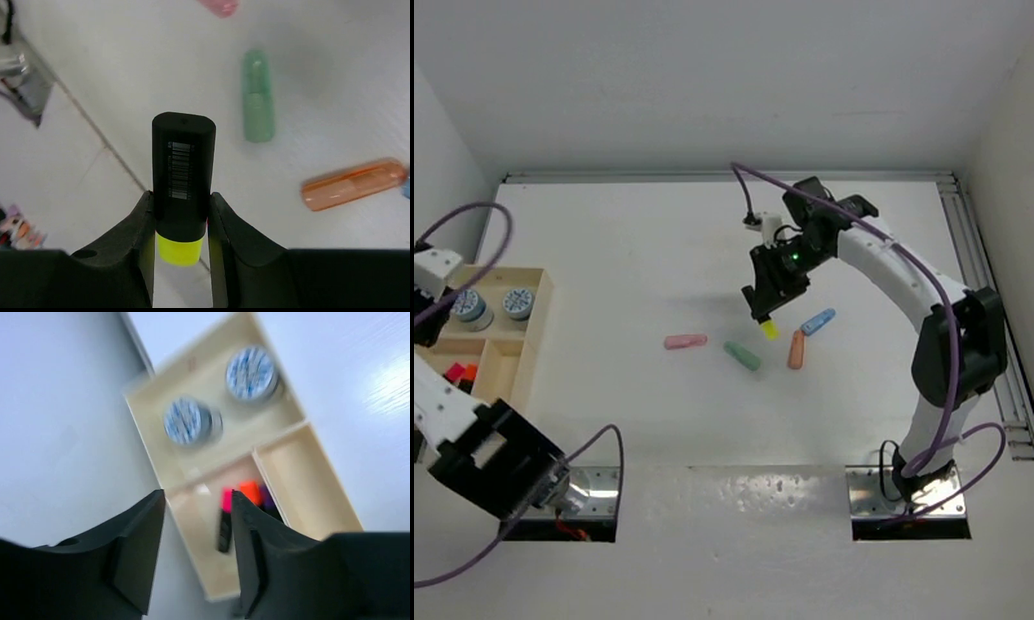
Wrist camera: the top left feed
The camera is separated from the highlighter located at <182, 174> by 12 cm.
